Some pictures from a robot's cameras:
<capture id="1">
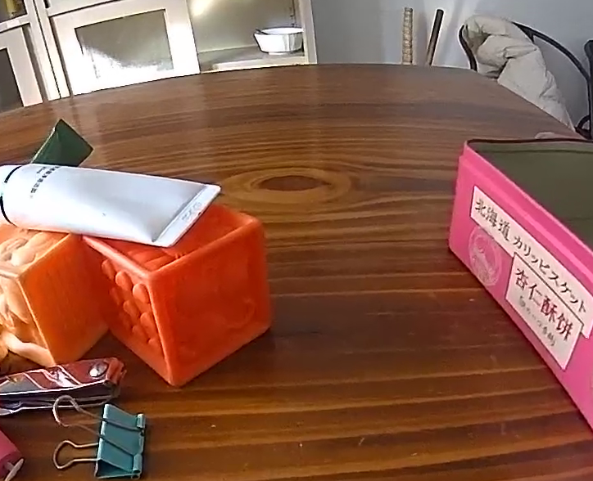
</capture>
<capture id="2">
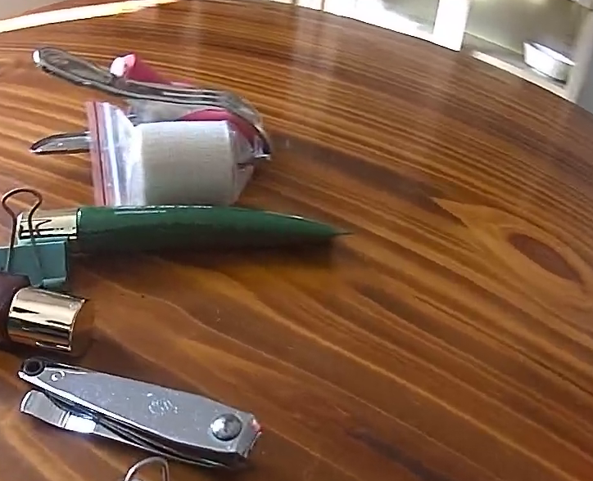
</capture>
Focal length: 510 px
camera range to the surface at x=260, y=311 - 6.9 inches
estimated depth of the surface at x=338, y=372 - 6.3 inches
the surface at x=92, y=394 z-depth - 5.0 inches
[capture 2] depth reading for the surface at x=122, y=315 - 6.5 inches
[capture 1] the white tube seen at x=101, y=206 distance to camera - 6.9 inches
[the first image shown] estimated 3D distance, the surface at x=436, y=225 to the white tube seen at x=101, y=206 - 7.7 inches
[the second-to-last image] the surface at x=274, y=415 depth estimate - 6.8 inches
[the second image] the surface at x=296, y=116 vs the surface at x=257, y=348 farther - the surface at x=296, y=116
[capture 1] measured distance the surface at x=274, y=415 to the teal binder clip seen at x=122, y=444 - 2.2 inches
